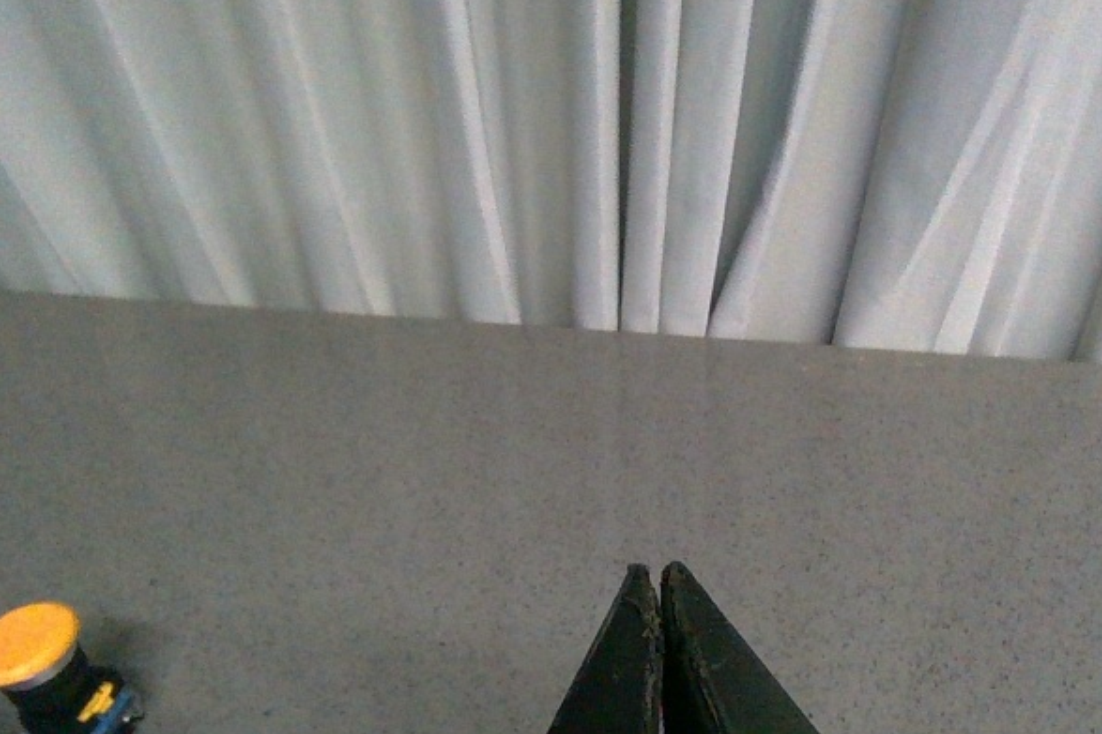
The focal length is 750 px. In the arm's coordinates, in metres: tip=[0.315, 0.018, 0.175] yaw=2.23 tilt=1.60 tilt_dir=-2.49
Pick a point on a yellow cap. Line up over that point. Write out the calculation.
Yellow cap: at (40, 633)
Spot straight below the gripper: below the image
Gap right in the image ≈ -0.229 m
Gap up in the image ≈ 0.136 m
Image right, in the arm's axes = (cos(yaw), sin(yaw)) = (cos(2.23), sin(2.23)) = (-0.612, 0.790)
Image up, in the arm's axes = (-sin(yaw), cos(yaw)) = (-0.790, -0.612)
Move = gap right * image right + gap up * image up = -0.229 * (-0.612, 0.790) + 0.136 * (-0.790, -0.612) = (0.033, -0.264) m
Target = tip + move = (0.315, 0.018) + (0.033, -0.264) = (0.348, -0.246) m
Distance to move = sqrt(0.033^2 + (-0.264)^2) = 0.266 m
Lined up already (within 0.02 m)? 0.266 >= 0.02, so no
